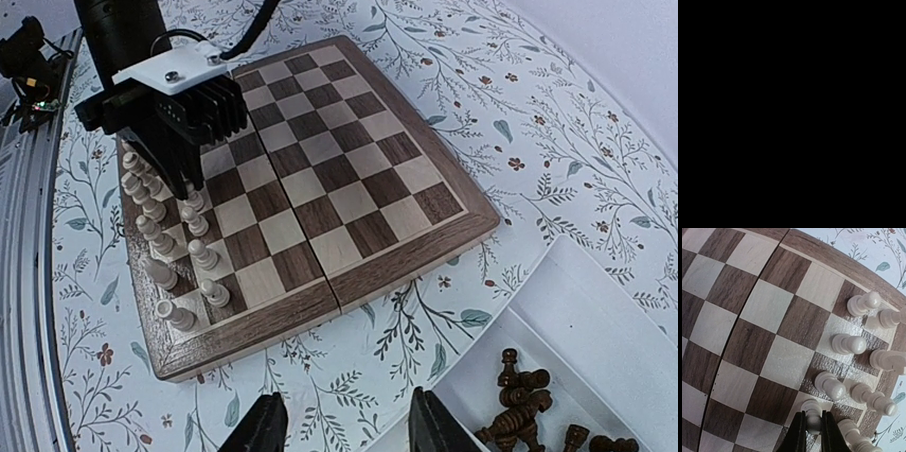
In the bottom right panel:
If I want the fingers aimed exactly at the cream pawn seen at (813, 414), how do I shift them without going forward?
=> left: 0.0 in and up: 0.2 in
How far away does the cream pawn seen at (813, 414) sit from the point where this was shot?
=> 3.6 in
